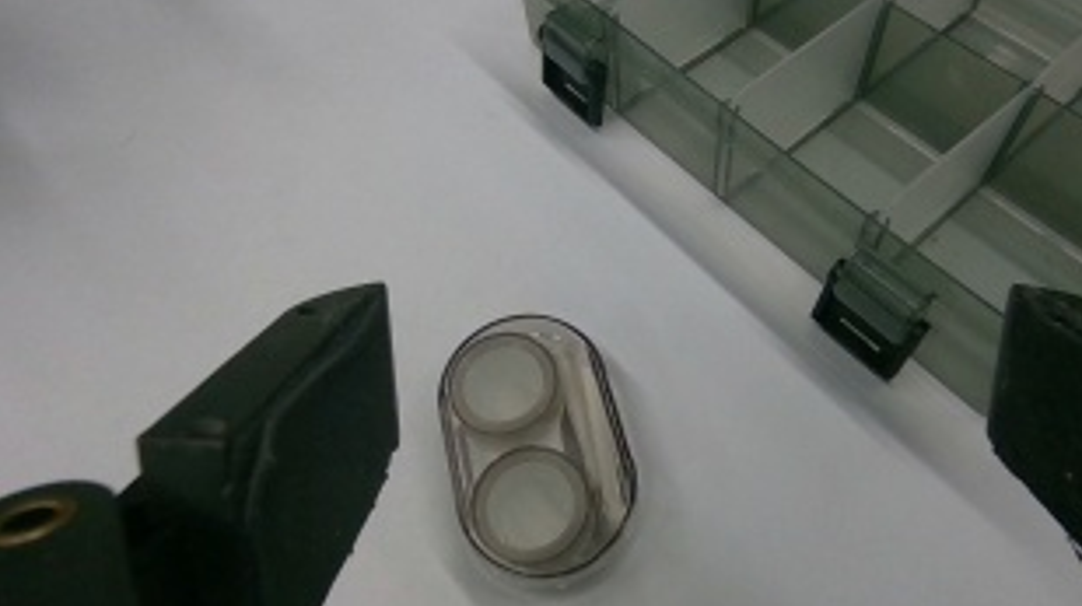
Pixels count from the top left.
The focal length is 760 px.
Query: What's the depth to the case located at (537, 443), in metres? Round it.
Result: 0.18 metres
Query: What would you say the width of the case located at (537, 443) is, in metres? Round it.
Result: 0.04 metres
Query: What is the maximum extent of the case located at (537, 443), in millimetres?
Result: 62 millimetres
